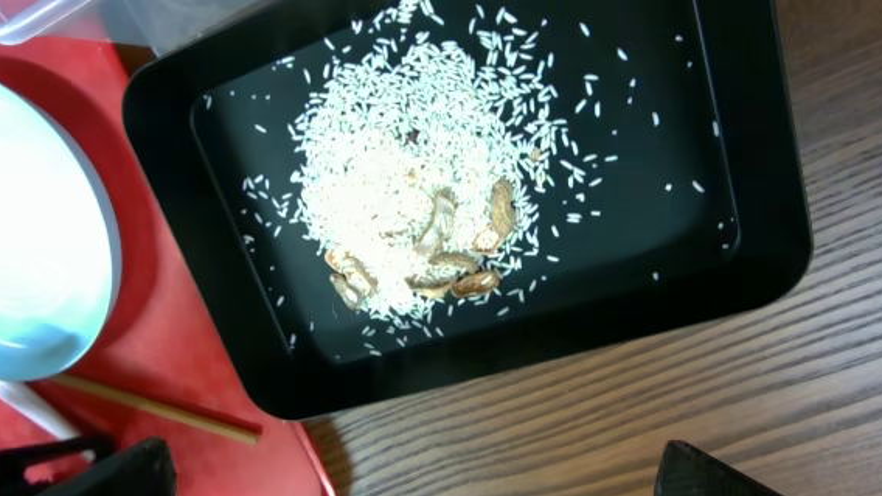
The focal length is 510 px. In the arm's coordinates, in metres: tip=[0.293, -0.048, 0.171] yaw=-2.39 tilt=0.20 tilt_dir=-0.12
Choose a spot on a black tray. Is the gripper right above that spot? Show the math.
Black tray: pixel (721, 240)
Going straight down, the gripper lands at: (461, 256)
Offset right in the image ≈ 0.126 m
Offset up in the image ≈ 0.013 m
Image right, in the arm's axes = (cos(yaw), sin(yaw)) = (cos(-2.39), sin(-2.39)) = (-0.731, -0.683)
Image up, in the arm's axes = (-sin(yaw), cos(yaw)) = (0.683, -0.731)
Move = offset right × image right + offset up × image up = 0.126 × (-0.731, -0.683) + 0.013 × (0.683, -0.731) = (-0.083, -0.096) m
Target = tip + move = (0.293, -0.048) + (-0.083, -0.096) = (0.210, -0.144) m
Length of the move = √((-0.083)² + (-0.096)²) = 0.127 m
Lined up (within 0.02 m)? 0.127 ≥ 0.02, so no
